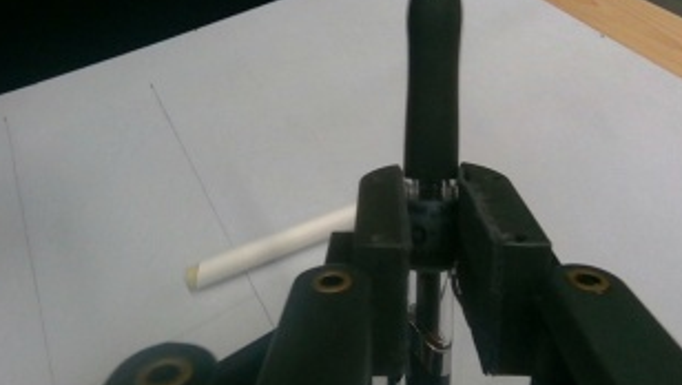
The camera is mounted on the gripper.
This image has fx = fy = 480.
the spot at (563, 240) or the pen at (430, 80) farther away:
The spot at (563, 240)
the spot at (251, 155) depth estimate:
29.9 cm
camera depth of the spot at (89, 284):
25.4 cm
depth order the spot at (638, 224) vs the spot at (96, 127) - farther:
The spot at (96, 127)
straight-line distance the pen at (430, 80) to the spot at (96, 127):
29.9 cm
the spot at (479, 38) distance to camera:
34.8 cm
